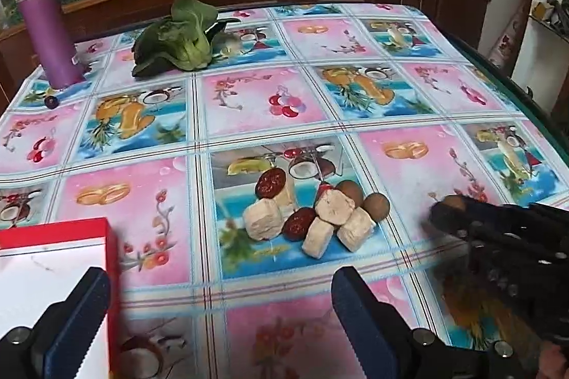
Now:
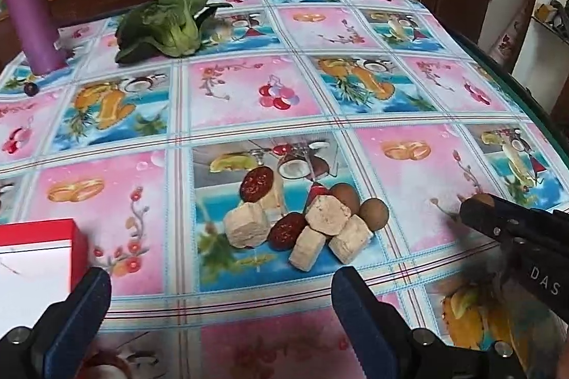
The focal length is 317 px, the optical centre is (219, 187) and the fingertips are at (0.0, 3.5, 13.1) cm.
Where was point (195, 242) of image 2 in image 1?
[216, 237]
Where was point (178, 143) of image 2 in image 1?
[197, 150]
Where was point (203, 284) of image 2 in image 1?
[226, 273]
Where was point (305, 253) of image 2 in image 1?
[316, 241]
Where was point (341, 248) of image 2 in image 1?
[347, 236]
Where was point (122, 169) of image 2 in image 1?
[146, 174]
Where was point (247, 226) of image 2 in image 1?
[264, 219]
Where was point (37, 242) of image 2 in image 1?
[70, 240]
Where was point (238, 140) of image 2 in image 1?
[251, 146]
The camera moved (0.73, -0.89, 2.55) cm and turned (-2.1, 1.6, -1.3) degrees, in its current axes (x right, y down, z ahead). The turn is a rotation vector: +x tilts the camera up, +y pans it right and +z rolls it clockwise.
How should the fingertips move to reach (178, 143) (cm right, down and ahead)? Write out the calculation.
Match in image 1: (197, 150)
Lens distortion: small
Corrected for the turn = (197, 150) rotated by (2.1, -1.6, 1.3) degrees = (189, 137)
Parallax in x = 189 - 178 = 11 px
Pixels from centre = 189 - 219 = -30 px
Depth = (focal length * move right - pixels from centre * move ahead) / parallax = (317 * 0.73 - (-30) * 2.55) / 11 = (231.41 - (-76.5)) / 11 = 307.91 / 11 = 28.0 cm
Right of the camera = (x - centre x) * depth / focal length = (178 - 219) * 28.0 / 317 = -3.6 cm
Down from the camera = (y - centre y) * depth / focal length = (143 - 187) * 28.0 / 317 = -3.9 cm
Offset = (right, down, depth) - fingertips = (-3.6, -3.9, 28.0) - (0.0, 3.5, 13.1) = (-3.6, -7.4, 14.9) cm
Between the fingers? no
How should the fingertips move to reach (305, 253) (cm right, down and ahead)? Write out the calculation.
Match in image 1: (316, 241)
Lens distortion: small
Corrected for the turn = (316, 241) rotated by (2.1, -1.6, 1.3) degrees = (305, 231)
Parallax in y = 231 - 253 = -22 px
Pixels from centre = 231 - 187 = 44 px
Depth = (focal length * move down - pixels from centre * move ahead) / parallax = (317 * (-0.89) - 44 * 2.55) / (-22) = (-282.13 - 112.2) / (-22) = -394.33 / (-22) = 17.9 cm
Right of the camera ≈ 5.1 cm
Down from the camera ≈ 3.9 cm
Offset = (right, down, depth) - fingertips = (5.1, 3.9, 17.9) - (0.0, 3.5, 13.1) = (5.1, 0.4, 4.8) cm
Between the fingers? no
